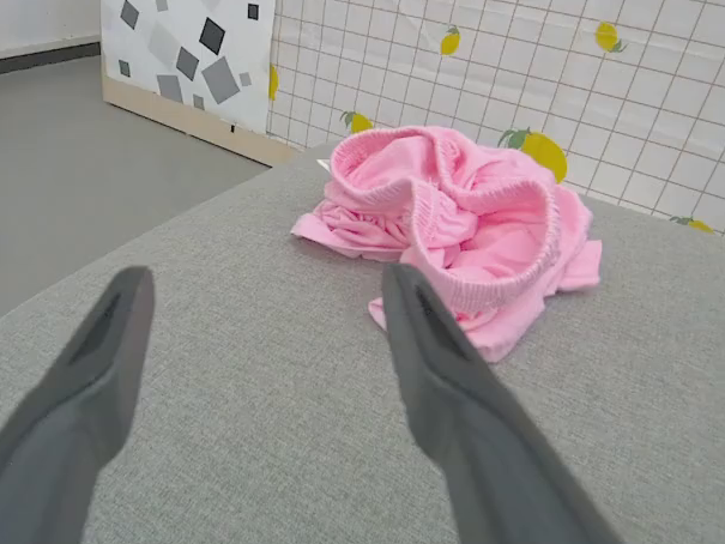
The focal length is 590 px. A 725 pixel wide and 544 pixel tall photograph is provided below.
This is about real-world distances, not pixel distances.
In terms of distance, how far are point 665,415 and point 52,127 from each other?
145.9 centimetres

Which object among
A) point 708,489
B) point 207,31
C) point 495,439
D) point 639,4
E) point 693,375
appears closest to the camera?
point 495,439

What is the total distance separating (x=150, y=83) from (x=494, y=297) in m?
1.313

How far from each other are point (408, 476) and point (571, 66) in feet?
2.852

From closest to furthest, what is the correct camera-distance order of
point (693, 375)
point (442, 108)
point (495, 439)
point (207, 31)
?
point (495, 439)
point (693, 375)
point (442, 108)
point (207, 31)

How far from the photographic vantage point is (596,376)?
32.7cm

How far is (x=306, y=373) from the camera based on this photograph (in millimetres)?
298

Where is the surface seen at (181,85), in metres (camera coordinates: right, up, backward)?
(-0.429, 0.449, -1.332)

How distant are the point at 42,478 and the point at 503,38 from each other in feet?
3.422

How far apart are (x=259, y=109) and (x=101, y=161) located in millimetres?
380

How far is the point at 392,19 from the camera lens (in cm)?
105.0

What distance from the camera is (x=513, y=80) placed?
101.2cm

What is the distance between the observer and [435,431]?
8.9 centimetres

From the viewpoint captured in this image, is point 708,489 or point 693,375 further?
point 693,375

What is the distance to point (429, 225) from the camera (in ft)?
1.048

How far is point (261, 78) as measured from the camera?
1.222 m

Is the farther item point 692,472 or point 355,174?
point 355,174

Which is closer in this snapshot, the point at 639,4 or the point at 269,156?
the point at 639,4

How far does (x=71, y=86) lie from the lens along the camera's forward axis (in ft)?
5.225

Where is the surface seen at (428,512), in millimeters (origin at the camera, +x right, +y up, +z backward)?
(25, -97, -250)

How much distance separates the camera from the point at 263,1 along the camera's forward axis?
114.0cm

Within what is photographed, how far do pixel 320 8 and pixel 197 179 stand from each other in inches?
16.99

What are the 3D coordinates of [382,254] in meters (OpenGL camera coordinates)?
(0.011, 0.012, -0.380)
